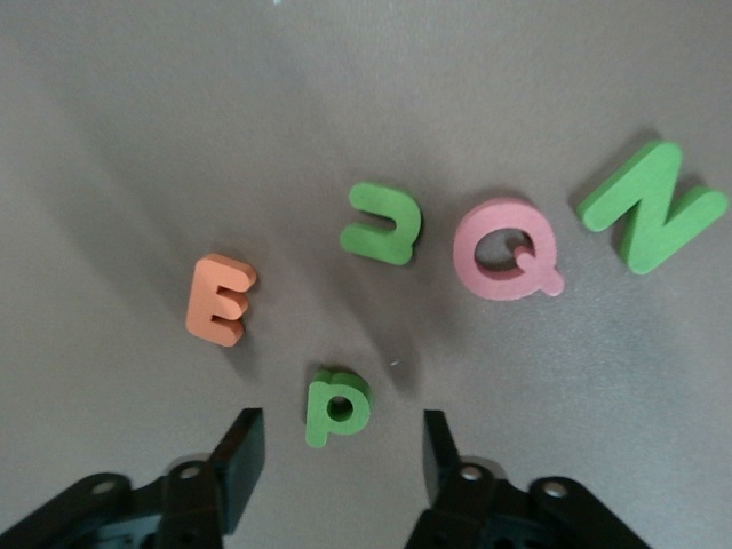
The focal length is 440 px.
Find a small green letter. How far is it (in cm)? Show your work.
Location: (339, 397)
Edge pixels: (308, 407), (370, 413)
Apparent size = √((370 - 308)² + (413 - 407)²) = 62 px
Physical size ≈ 2.4 cm
Depth = focal length · physical size / apparent size = 440 · 2.4 / 62 = 17.0 cm
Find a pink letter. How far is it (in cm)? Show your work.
Location: (496, 214)
Edge pixels: (500, 198), (511, 300)
Apparent size = √((511 - 500)² + (300 - 198)²) = 103 px
Physical size ≈ 3.4 cm
Depth = focal length · physical size / apparent size = 440 · 3.4 / 103 = 14.5 cm
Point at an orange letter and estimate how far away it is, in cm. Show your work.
Location: (222, 279)
Edge pixels: (191, 293), (247, 306)
Apparent size = √((247 - 191)² + (306 - 293)²) = 57 px
Physical size ≈ 2.0 cm
Depth = focal length · physical size / apparent size = 440 · 2.0 / 57 = 15.4 cm
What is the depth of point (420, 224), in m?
0.15
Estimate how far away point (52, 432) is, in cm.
20.6
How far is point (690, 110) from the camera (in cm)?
12.7
